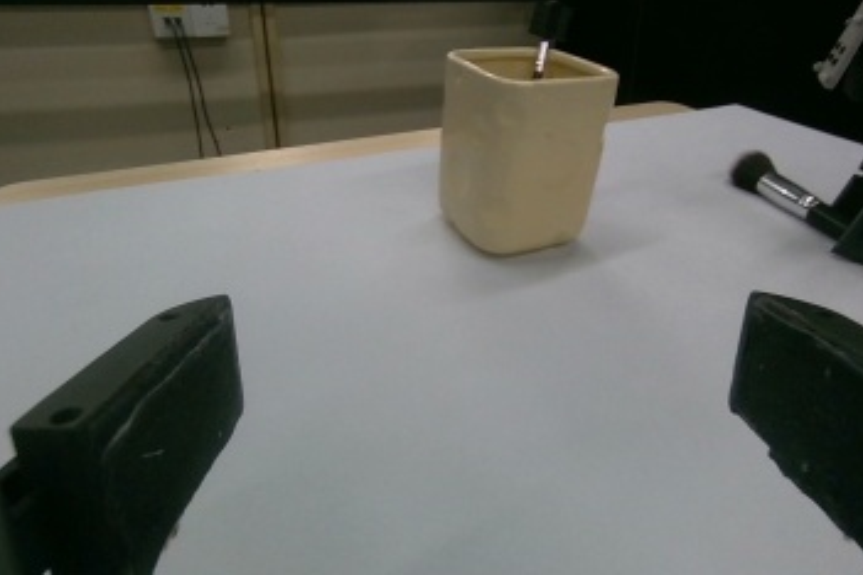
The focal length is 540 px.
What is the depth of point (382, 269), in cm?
32.0
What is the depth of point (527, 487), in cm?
20.0
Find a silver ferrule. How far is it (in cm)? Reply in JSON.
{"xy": [775, 187], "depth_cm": 41.4}
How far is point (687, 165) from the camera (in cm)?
48.8
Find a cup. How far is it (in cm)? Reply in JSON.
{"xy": [524, 124], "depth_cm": 28.3}
